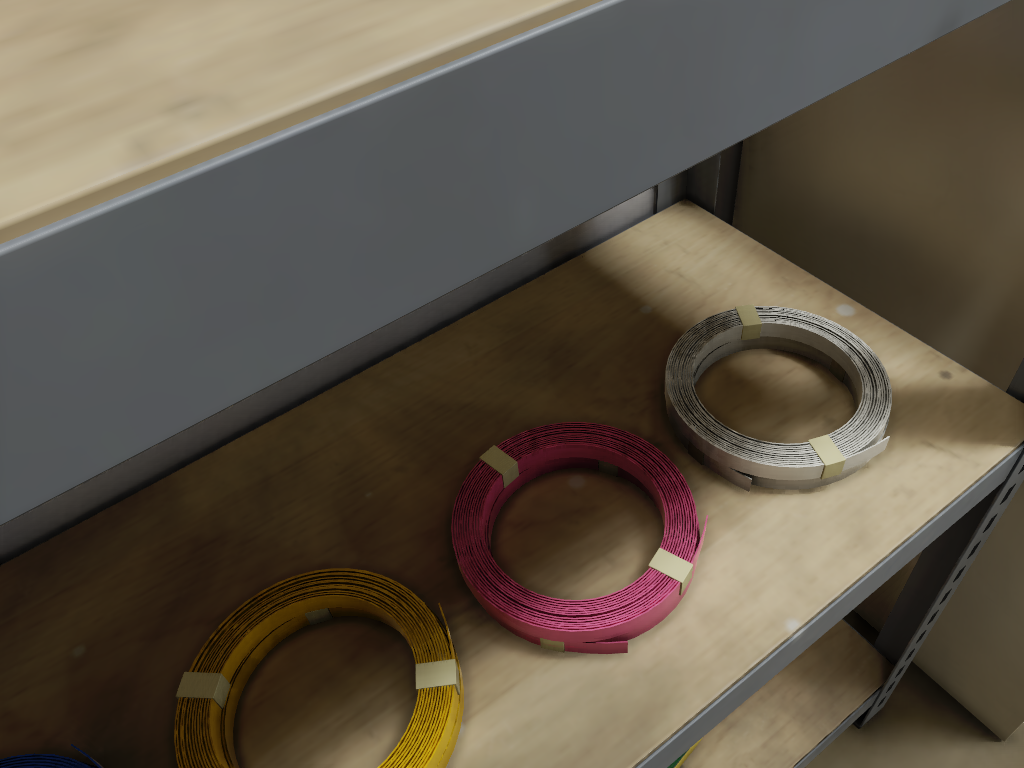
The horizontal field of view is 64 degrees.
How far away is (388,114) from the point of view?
11.8 centimetres

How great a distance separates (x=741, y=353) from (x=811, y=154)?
21.6cm

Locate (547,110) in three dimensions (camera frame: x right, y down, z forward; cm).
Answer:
(0.6, -4.5, 13.6)

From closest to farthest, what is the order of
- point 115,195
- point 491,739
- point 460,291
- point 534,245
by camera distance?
1. point 115,195
2. point 534,245
3. point 491,739
4. point 460,291

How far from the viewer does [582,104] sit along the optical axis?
0.139 meters

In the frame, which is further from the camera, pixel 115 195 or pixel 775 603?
pixel 775 603

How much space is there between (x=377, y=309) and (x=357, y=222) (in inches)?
0.69

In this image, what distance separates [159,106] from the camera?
115 millimetres

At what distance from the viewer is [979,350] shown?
66.6 centimetres

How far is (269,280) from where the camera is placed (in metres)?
0.123

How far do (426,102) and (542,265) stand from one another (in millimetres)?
592

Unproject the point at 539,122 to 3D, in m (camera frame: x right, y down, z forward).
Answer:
(0.005, -0.043, 0.136)

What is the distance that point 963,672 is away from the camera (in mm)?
882

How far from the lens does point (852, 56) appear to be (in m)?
0.178

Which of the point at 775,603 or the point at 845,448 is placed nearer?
the point at 775,603

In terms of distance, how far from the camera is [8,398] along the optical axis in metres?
0.109

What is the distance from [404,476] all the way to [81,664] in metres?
0.225

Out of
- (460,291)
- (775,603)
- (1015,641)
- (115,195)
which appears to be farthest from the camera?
(1015,641)

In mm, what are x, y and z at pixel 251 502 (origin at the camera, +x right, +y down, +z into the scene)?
(-180, 82, 566)

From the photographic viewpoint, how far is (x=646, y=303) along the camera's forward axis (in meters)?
0.668

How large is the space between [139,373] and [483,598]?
1.229ft

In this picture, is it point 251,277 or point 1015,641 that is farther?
point 1015,641

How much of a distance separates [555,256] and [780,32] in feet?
1.821
